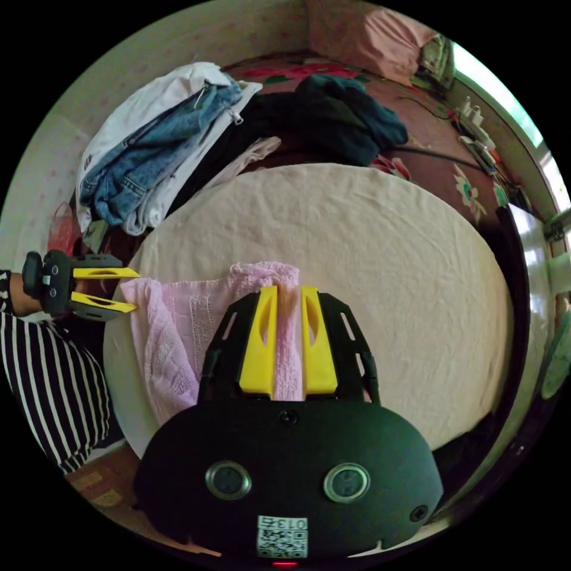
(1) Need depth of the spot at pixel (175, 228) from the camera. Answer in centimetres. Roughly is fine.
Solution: 21
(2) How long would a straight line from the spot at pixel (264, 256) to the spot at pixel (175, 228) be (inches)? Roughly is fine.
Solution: 6
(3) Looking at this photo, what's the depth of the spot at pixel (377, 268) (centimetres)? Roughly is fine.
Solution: 16
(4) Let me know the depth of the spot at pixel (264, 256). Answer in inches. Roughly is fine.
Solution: 7
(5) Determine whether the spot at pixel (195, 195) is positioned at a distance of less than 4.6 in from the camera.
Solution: No.
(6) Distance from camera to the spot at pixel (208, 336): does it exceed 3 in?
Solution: Yes.
